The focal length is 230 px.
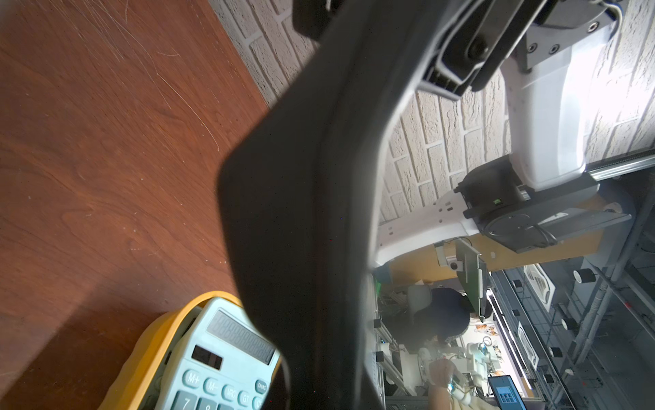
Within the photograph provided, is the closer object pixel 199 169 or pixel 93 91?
pixel 93 91

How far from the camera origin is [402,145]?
2.047ft

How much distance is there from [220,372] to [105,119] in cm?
25.6

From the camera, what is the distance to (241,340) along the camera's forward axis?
23.1cm

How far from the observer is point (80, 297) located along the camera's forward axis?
182 mm

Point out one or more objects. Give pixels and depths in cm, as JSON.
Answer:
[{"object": "yellow storage box", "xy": [149, 341], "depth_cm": 18.7}]

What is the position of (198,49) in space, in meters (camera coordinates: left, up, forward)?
(0.204, 0.251, 0.379)

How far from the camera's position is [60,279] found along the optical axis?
0.574ft

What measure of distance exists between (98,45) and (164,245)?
209 mm

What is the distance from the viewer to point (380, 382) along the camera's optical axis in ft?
0.231

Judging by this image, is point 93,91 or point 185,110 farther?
point 185,110

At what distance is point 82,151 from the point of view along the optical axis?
0.208 m

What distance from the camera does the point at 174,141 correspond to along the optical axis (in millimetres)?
295

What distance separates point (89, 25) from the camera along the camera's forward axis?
23.9cm

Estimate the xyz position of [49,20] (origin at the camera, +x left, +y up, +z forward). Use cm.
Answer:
(24.9, 16.4, 21.0)

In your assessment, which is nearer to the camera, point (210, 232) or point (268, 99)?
point (210, 232)

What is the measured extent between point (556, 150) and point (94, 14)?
547mm

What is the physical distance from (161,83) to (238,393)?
0.349 m
